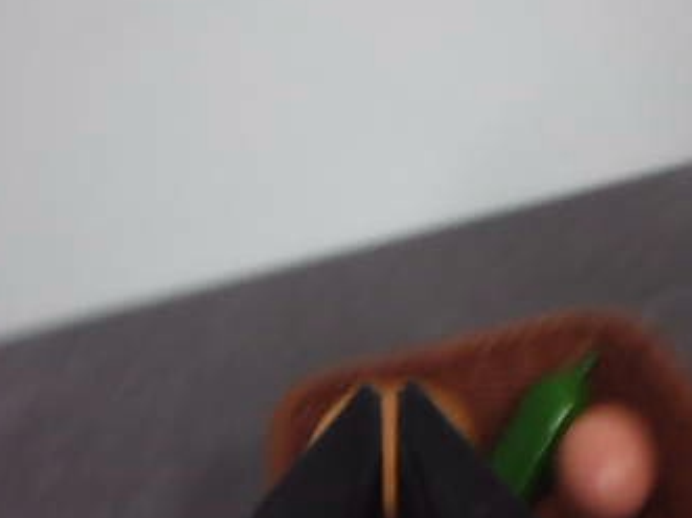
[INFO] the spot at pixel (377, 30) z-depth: 72.5 cm
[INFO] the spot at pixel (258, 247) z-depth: 78.1 cm
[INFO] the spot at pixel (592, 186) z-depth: 81.1 cm
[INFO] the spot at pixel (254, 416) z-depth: 60.9 cm
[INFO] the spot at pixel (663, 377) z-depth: 44.1 cm
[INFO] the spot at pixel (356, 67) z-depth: 73.4 cm
